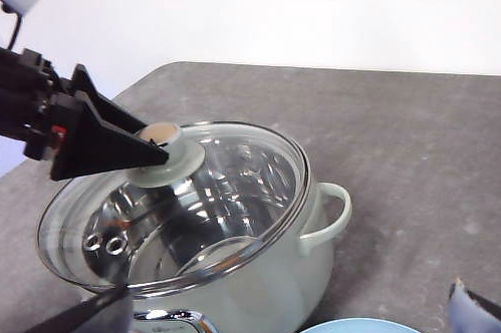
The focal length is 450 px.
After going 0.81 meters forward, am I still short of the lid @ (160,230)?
No
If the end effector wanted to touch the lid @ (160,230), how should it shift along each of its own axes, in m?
0.148 meters left / 0.135 meters down / 0.351 meters forward
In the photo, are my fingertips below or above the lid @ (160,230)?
Below
